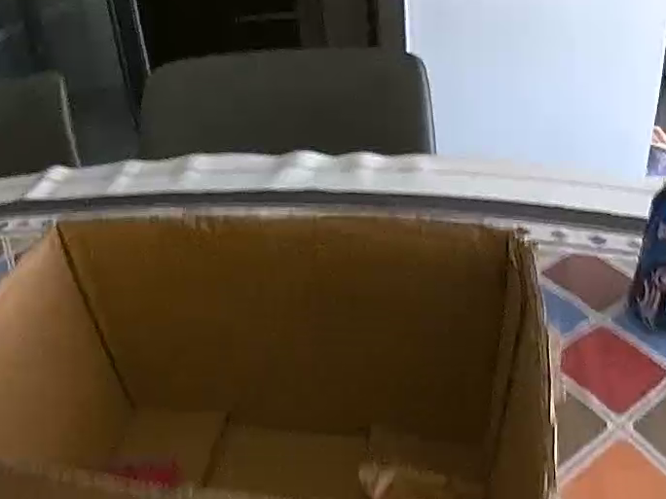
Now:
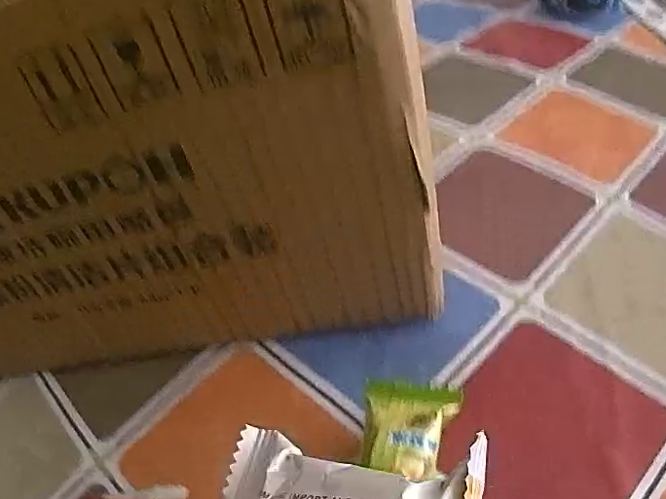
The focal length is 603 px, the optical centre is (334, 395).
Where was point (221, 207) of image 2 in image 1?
out of view
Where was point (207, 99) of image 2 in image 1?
out of view
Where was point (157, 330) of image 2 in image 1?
out of view
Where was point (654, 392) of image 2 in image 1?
out of view
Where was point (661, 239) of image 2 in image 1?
out of view
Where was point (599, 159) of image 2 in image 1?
out of view
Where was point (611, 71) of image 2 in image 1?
out of view
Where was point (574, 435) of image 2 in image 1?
out of view
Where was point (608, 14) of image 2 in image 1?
out of view
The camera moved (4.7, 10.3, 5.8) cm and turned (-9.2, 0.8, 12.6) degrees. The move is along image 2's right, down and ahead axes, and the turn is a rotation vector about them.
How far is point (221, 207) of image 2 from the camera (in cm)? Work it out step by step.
In image 1: out of view, so can't triangulate
Depth by eye ≈ 16.5 cm
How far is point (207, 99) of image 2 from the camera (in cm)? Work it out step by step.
In image 1: out of view, so can't triangulate
Depth by eye ≈ 13.3 cm
